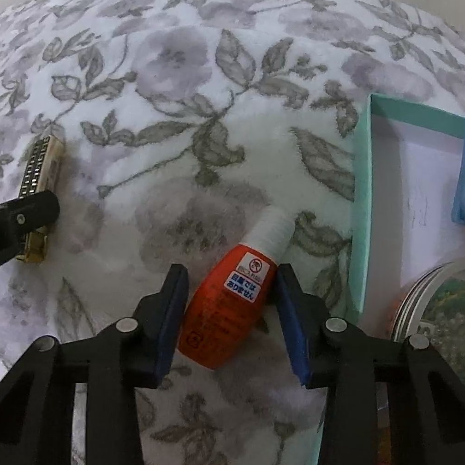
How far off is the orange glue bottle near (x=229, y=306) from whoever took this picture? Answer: Looks like 10.2 cm.
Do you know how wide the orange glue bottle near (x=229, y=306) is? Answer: Looks like 2.5 cm.
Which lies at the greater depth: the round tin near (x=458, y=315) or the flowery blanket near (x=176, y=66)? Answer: The flowery blanket is the farther one.
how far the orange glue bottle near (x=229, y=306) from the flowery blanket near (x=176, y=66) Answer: roughly 16.4 cm
